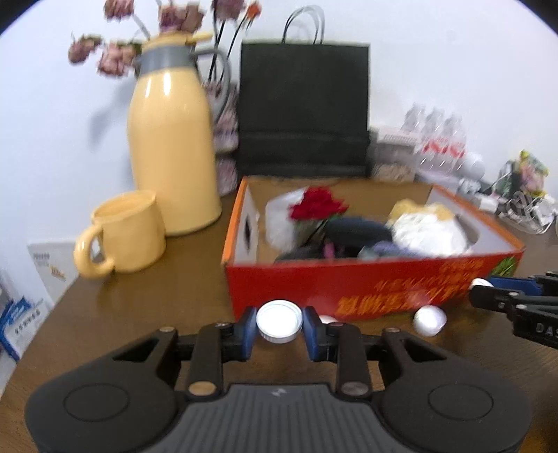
### Please provide the camera-relative position of the yellow mug as an (x, y, z) triple in cm, using the convention x forward, y left, z up.
26.9, 18.8, 2.1

### Tell me the x, y and z of the red flower as seen from the camera, in cm, with x forward, y left, z up.
25.4, -4.0, 4.7

